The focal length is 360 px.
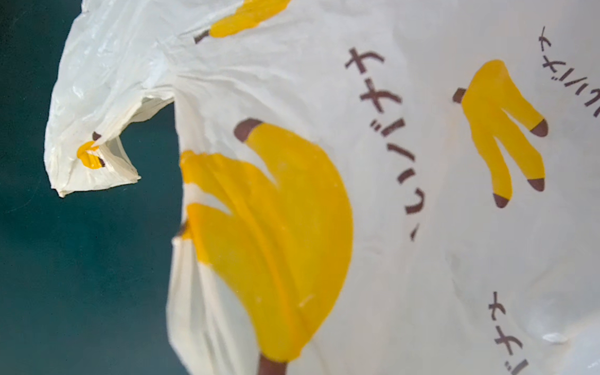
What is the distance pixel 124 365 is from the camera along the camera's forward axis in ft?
1.052

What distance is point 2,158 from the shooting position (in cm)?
38.6

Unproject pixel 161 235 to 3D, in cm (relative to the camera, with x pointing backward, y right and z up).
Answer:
(-32.0, -12.2, -4.1)

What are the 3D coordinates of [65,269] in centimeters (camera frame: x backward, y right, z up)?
(-35.0, -22.6, -7.6)

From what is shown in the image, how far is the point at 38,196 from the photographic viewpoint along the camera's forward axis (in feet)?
1.204

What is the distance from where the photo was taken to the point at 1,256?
376mm

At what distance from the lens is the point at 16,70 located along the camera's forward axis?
388 millimetres

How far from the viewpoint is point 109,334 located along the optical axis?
32.8cm

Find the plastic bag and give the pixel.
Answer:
[510,193]

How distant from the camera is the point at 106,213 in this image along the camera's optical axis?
34.0cm

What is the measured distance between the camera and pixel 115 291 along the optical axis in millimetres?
330
